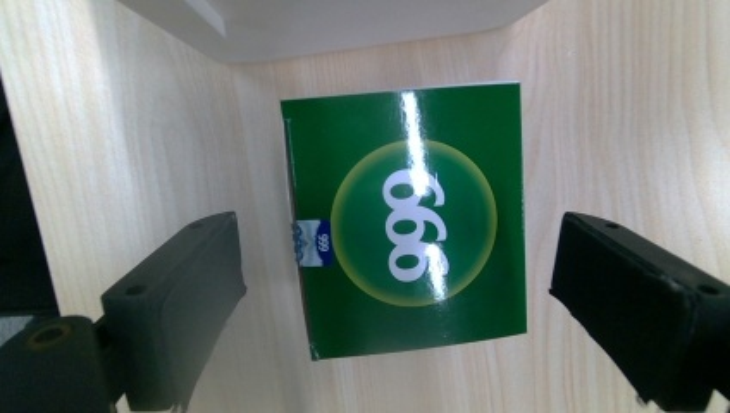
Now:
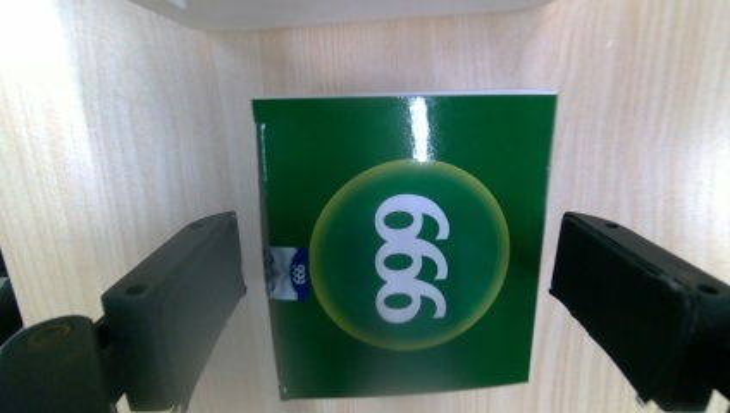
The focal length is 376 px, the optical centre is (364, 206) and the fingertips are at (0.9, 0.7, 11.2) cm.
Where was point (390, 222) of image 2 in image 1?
[396, 193]
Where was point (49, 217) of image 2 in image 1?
[92, 235]
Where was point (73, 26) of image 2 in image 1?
[118, 68]
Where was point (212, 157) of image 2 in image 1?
[235, 171]
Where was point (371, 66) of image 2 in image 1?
[368, 84]
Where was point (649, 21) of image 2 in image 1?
[601, 33]
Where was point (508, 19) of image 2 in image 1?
[482, 39]
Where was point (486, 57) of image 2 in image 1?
[466, 71]
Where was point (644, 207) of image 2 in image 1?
[622, 192]
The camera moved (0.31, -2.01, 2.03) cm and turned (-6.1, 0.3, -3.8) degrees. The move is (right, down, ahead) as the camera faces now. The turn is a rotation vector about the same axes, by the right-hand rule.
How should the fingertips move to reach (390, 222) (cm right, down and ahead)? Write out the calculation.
In image 1: (396, 193)
Lens distortion: small
Corrected for the turn = (396, 193) rotated by (6.1, -0.3, 3.8) degrees = (396, 155)
Shift in y = 155 - 222 = -67 px
Pixels from centre = 155 - 206 = -51 px
Depth = (focal length * move down - pixels from centre * move ahead) / shift = (376 * (-2.01) - (-51) * 2.03) / (-67) = (-755.76 - (-103.53)) / (-67) = -652.23 / (-67) = 9.7 cm
Right of the camera = (x - centre x) * depth / focal length = (390 - 364) * 9.7 / 376 = 0.7 cm
Down from the camera = (y - centre y) * depth / focal length = (222 - 206) * 9.7 / 376 = 0.4 cm
From the fingertips = (right, down, depth) - fingertips = (0.7, 0.4, 9.7) - (0.9, 0.7, 11.2) = (-0.2, -0.3, -1.5) cm
Between the fingers? yes
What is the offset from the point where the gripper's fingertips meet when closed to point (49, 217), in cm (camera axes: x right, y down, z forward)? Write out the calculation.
In image 1: (92, 235)
Lens distortion: small
Corrected for the turn = (92, 235) rotated by (6.1, -0.3, 3.8) degrees = (89, 177)
Shift in x = 89 - 49 = 40 px
Pixels from centre = 89 - 364 = -275 px
Depth = (focal length * move right - pixels from centre * move ahead) / shift = (376 * 0.31 - (-275) * 2.03) / 40 = (116.56 - (-558.25)) / 40 = 674.81 / 40 = 16.9 cm
Right of the camera ≈ -14.4 cm
Down from the camera ≈ 0.5 cm
From the fingertips = (right, down, depth) - fingertips = (-14.4, 0.5, 16.9) - (0.9, 0.7, 11.2) = (-15.3, -0.2, 5.7) cm
Between the fingers? no
